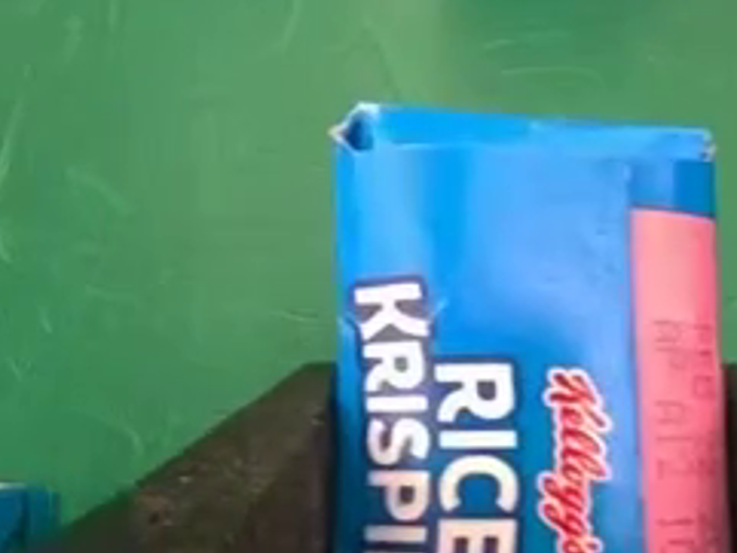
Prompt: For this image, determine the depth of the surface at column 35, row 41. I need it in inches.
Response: 9.3 inches

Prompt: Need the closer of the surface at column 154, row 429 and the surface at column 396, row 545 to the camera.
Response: the surface at column 396, row 545

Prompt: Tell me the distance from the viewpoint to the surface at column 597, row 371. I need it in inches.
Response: 3.6 inches

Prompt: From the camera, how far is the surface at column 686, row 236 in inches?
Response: 3.7 inches

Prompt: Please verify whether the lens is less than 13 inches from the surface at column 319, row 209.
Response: yes

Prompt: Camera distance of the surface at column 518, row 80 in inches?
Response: 9.1 inches

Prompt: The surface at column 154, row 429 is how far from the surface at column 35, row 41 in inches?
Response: 3.8 inches

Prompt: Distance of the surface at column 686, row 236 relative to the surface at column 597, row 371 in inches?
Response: 0.6 inches

